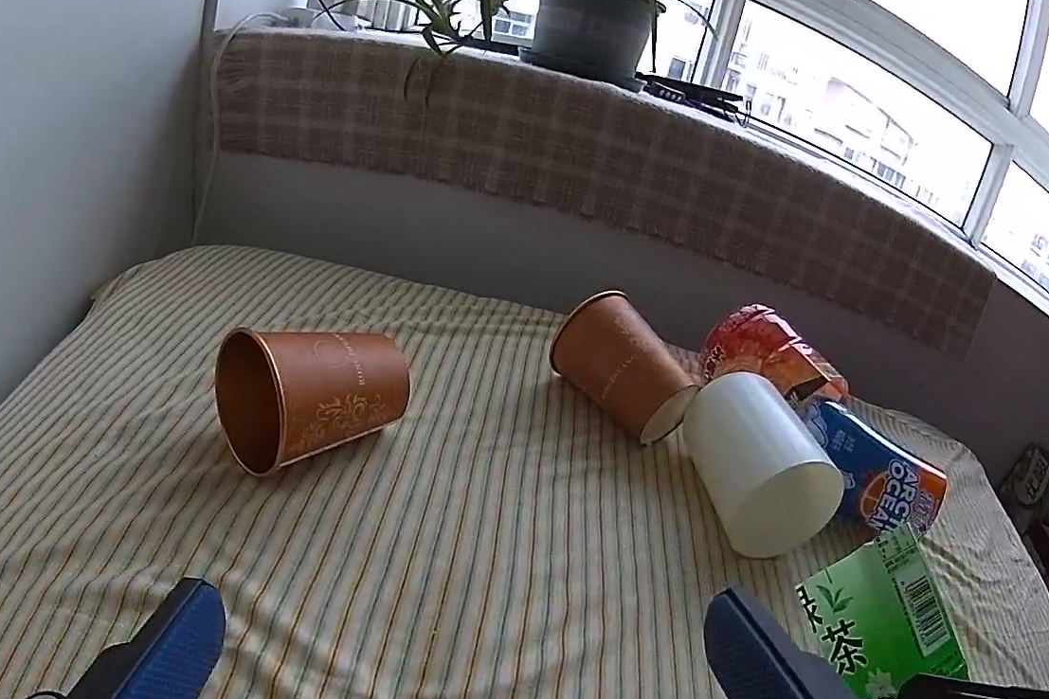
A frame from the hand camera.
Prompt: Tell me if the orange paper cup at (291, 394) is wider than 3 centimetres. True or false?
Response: true

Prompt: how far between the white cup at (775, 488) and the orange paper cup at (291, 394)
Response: 23.8 centimetres

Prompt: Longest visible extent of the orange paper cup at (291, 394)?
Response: 9.9 centimetres

